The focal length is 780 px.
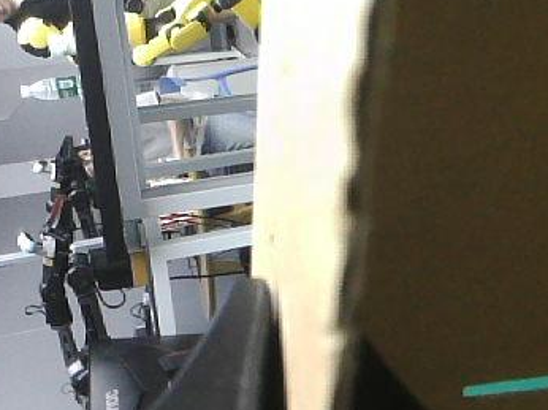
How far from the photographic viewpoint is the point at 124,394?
5.922ft

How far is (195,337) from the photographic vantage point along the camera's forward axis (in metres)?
1.971

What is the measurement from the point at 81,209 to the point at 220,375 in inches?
87.87

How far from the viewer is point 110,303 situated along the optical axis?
2241mm

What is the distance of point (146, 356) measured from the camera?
192.3 centimetres

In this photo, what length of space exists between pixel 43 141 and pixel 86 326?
3.488m

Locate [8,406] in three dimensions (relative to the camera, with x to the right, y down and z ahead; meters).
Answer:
(-1.158, 0.871, 3.561)

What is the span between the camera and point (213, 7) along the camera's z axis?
3450mm

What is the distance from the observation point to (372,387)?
8.6cm

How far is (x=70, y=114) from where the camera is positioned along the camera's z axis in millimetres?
5260

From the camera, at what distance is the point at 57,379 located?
3.692 m

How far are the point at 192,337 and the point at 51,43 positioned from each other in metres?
1.660

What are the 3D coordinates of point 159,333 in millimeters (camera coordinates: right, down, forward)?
(-312, 346, 2181)

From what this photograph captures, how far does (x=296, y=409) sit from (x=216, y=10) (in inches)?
137.44

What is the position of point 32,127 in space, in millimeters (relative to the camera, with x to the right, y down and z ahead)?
(-1629, -526, 5280)

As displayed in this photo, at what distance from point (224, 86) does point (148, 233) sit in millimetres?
2414

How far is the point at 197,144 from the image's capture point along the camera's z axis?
4.003 m
